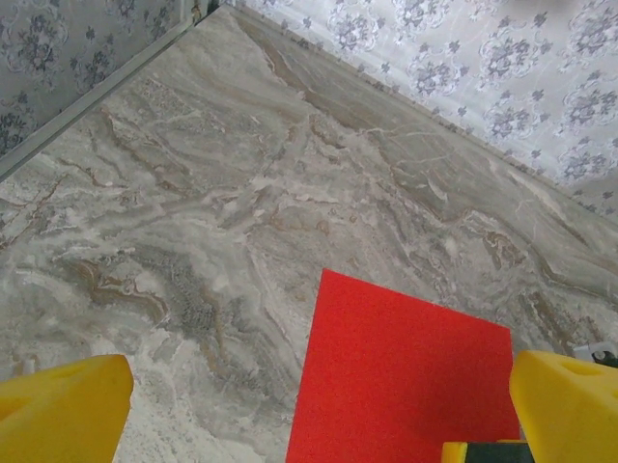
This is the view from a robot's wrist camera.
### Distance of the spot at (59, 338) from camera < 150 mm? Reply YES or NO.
NO

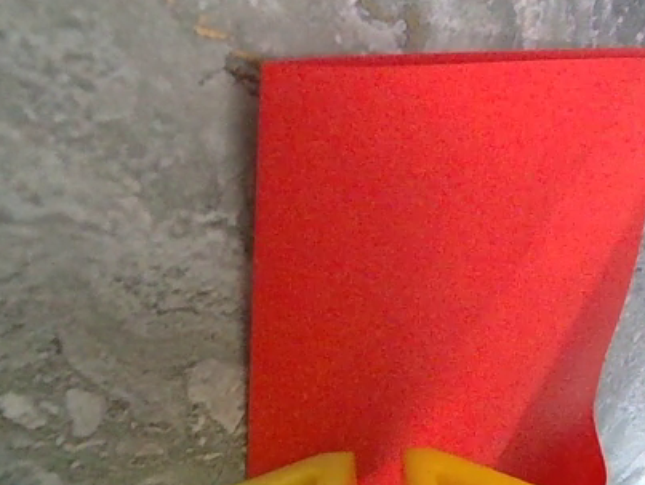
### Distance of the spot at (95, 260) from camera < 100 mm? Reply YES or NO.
YES

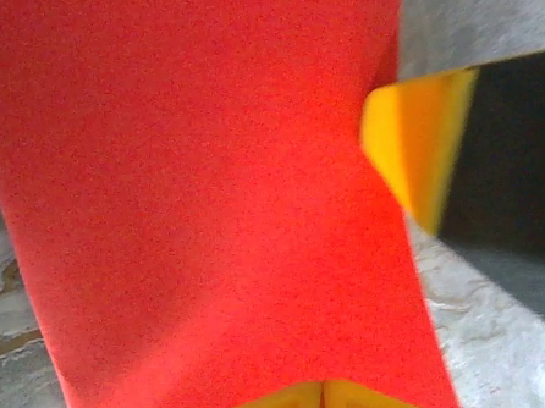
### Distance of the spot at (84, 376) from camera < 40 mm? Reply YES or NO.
NO

